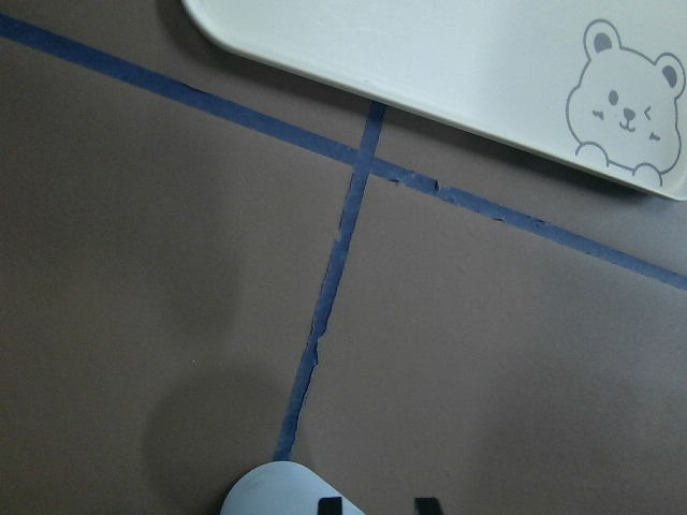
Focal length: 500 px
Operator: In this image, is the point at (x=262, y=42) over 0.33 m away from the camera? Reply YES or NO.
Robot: NO.
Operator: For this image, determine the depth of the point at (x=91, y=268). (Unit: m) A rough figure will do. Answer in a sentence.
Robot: Along the camera's viewing axis, the point at (x=91, y=268) is 0.23 m out.
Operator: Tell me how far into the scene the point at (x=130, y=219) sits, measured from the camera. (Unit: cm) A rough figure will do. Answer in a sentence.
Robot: The range from the camera to the point at (x=130, y=219) is 24 cm.
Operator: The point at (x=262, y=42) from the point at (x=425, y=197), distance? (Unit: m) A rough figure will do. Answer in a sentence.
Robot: A string stretched from the point at (x=262, y=42) to the point at (x=425, y=197) would measure 0.12 m.
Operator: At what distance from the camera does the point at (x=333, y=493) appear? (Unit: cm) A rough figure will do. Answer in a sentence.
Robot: The point at (x=333, y=493) lies at roughly 24 cm from the camera.
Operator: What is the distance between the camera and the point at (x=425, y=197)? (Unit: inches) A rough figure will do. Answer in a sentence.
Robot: Along the camera's viewing axis, the point at (x=425, y=197) is 12 in out.
